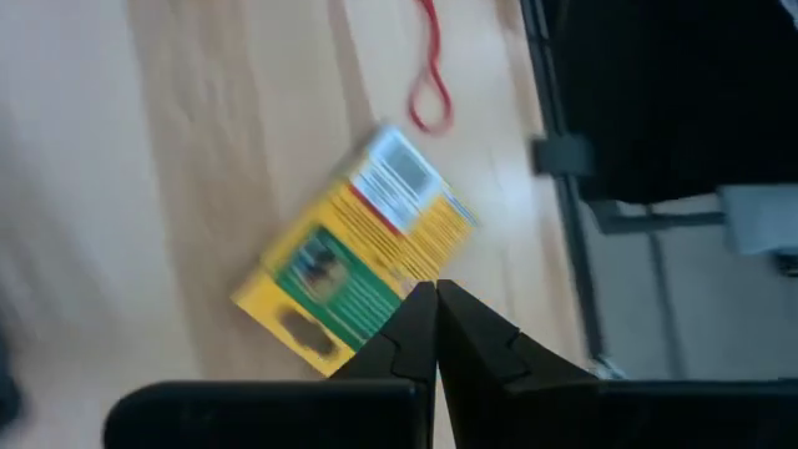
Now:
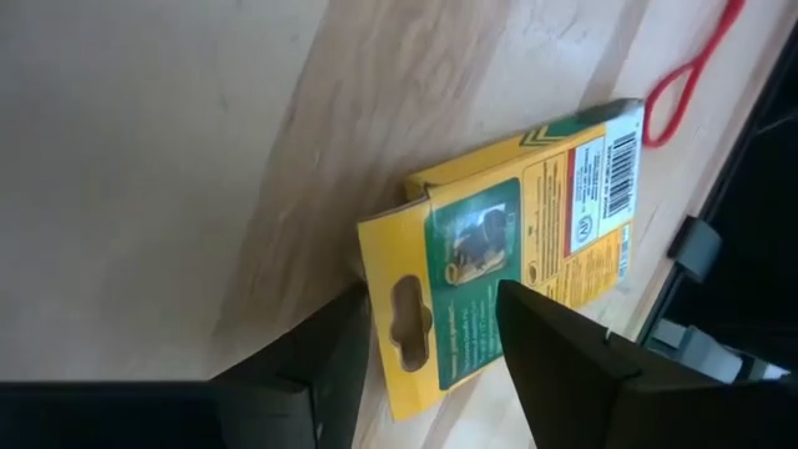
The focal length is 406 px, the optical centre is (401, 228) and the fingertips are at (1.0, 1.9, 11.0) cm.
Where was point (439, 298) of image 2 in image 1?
[315, 311]
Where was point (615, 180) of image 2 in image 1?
[405, 175]
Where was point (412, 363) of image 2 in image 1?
[326, 352]
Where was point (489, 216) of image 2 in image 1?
[315, 254]
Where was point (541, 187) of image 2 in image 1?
[342, 216]
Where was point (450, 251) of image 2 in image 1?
[301, 284]
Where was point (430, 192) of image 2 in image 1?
[265, 263]
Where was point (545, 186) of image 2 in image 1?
[344, 214]
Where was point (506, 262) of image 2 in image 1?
[350, 268]
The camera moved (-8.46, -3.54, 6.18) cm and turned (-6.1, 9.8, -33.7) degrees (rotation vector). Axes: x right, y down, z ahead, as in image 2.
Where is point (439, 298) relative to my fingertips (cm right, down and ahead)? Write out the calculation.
Same point in image 1: (315, 311)
Lens distortion: small
Corrected for the turn = (315, 311) rotated by (6.1, -9.8, 33.7) degrees = (223, 188)
Parallax in x = 223 - 439 = -216 px
Pixels from centre = 223 - 401 = -178 px
Depth = (focal length * move right - pixels from centre * move ahead) / parallax = (406 * (-8.46) - (-178) * 6.18) / (-216) = (-3434.76 - (-1100.04)) / (-216) = -2334.72 / (-216) = 10.8 cm
Right of the camera = (x - centre x) * depth / focal length = (439 - 401) * 10.8 / 406 = 1.0 cm
Down from the camera = (y - centre y) * depth / focal length = (298 - 228) * 10.8 / 406 = 1.9 cm
Offset = (right, down, depth) - fingertips = (1.0, 1.9, 10.8) - (1.0, 1.9, 11.0) = (0.0, 0.0, -0.2) cm
Between the fingers? yes
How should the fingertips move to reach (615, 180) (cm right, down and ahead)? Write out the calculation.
Same point in image 1: (405, 175)
Lens distortion: small
Corrected for the turn = (405, 175) rotated by (6.1, -9.8, 33.7) degrees = (381, 124)
Parallax in x = 381 - 615 = -234 px
Pixels from centre = 381 - 401 = -20 px
Depth = (focal length * move right - pixels from centre * move ahead) / parallax = (406 * (-8.46) - (-20) * 6.18) / (-234) = (-3434.76 - (-123.6)) / (-234) = -3311.16 / (-234) = 14.2 cm
Right of the camera = (x - centre x) * depth / focal length = (615 - 401) * 14.2 / 406 = 7.5 cm
Down from the camera = (y - centre y) * depth / focal length = (180 - 228) * 14.2 / 406 = -1.7 cm
Offset = (right, down, depth) - fingertips = (7.5, -1.7, 14.2) - (1.0, 1.9, 11.0) = (6.5, -3.6, 3.2) cm
Between the fingers? no
